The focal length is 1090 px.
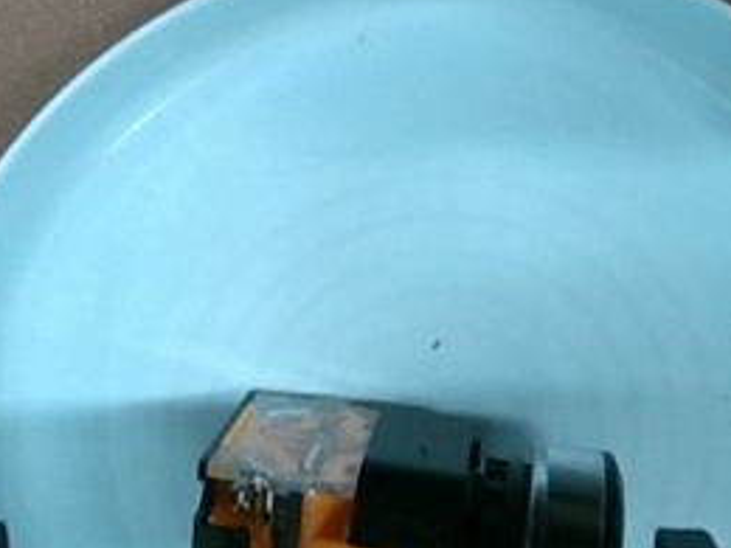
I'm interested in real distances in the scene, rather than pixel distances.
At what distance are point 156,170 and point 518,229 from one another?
65mm

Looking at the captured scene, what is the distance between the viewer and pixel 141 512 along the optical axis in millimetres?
208

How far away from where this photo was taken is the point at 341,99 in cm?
18.8

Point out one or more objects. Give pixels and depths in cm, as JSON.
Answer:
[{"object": "blue plate", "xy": [448, 167], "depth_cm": 19.2}, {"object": "switch", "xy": [392, 526], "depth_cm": 17.2}]

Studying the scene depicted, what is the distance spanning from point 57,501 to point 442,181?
0.092 meters

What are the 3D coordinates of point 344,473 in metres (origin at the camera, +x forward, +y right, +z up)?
(0.176, -0.003, -0.031)

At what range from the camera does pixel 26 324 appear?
0.637 feet

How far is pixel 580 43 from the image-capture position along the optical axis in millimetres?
182

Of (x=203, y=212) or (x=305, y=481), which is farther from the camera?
(x=203, y=212)

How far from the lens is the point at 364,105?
0.617ft

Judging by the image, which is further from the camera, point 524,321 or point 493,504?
point 524,321

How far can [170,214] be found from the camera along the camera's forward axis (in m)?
0.193

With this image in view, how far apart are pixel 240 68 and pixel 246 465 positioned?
6.5cm

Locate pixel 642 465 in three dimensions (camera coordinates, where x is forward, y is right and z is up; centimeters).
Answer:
(20.7, 5.2, -3.6)

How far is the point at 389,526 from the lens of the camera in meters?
0.172

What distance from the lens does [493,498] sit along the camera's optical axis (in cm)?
17.8

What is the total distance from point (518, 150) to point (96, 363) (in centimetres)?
8.5
